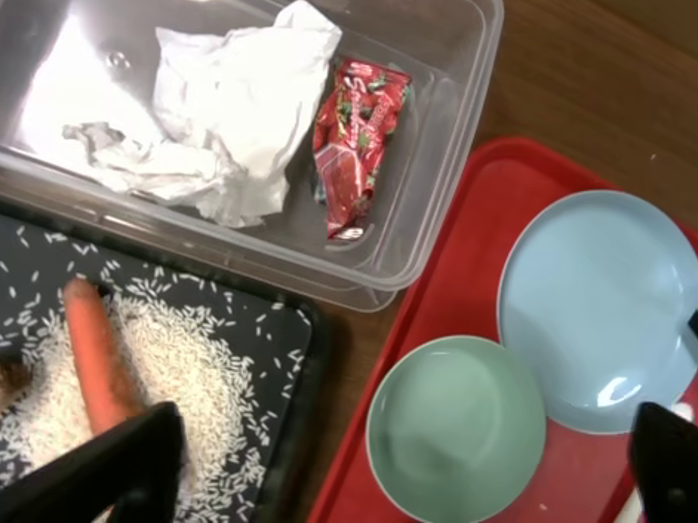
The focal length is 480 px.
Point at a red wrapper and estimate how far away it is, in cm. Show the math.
Position in the image: (356, 122)
Edge pixels: (326, 216), (375, 65)
Span in the image = √((375 − 326)² + (216 − 65)²) = 159 px
Real span ≈ 11.1 cm
Distance from the camera = focal length × real span / span in the image = 480 × 11.1 / 159 = 33.5 cm
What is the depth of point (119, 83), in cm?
31.5
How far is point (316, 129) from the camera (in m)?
0.325
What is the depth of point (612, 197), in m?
0.380
